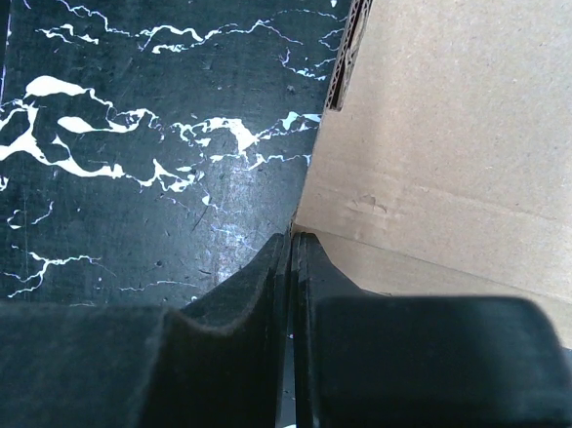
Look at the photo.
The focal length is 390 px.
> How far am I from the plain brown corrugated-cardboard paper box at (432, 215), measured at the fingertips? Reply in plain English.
Straight-line range from the fingertips to the plain brown corrugated-cardboard paper box at (432, 215): 5.3 cm.
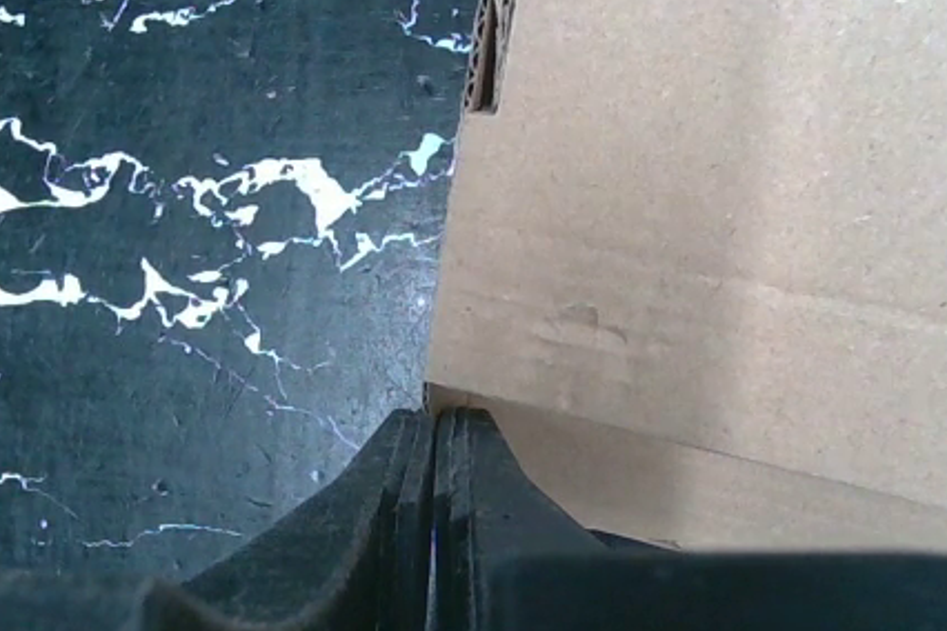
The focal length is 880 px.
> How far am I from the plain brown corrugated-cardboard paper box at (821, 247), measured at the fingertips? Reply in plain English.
Straight-line range from the fingertips to the plain brown corrugated-cardboard paper box at (821, 247): 6.9 cm.
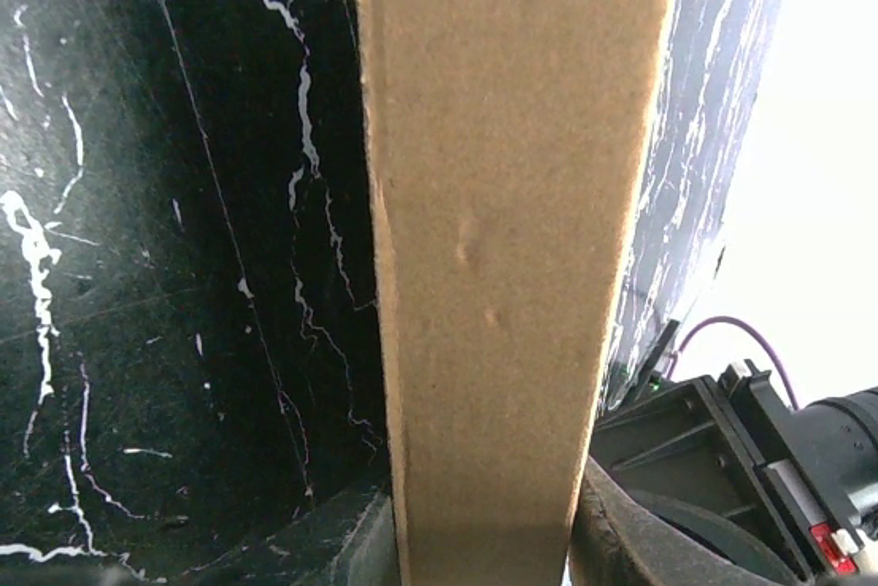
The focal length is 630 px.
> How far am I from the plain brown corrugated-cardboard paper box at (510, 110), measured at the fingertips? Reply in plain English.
Straight-line range from the fingertips to the plain brown corrugated-cardboard paper box at (510, 110): 9.4 cm.
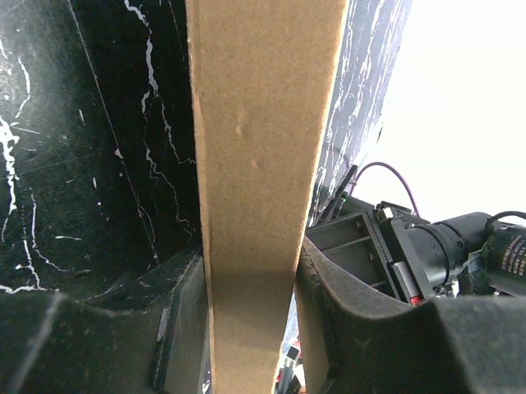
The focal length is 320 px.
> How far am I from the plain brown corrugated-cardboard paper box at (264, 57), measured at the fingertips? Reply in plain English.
Straight-line range from the fingertips to the plain brown corrugated-cardboard paper box at (264, 57): 9.4 cm.
